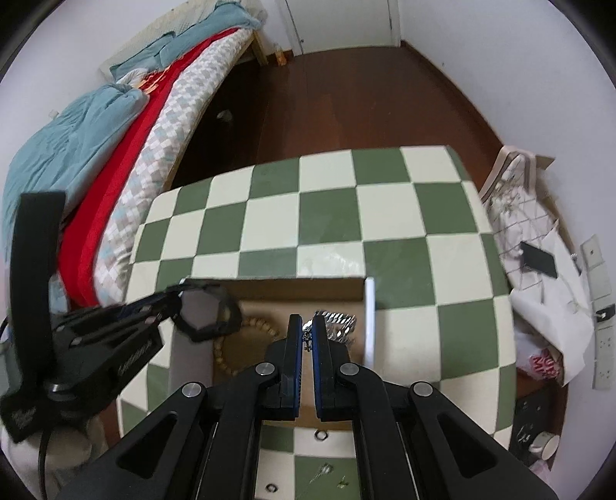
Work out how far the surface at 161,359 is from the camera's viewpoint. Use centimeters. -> 26.4
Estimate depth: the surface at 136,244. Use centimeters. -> 35.7
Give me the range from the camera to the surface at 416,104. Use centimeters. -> 94.7
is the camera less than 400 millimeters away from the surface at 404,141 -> No
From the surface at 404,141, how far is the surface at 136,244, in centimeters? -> 101.3
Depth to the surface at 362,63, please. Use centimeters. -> 121.0
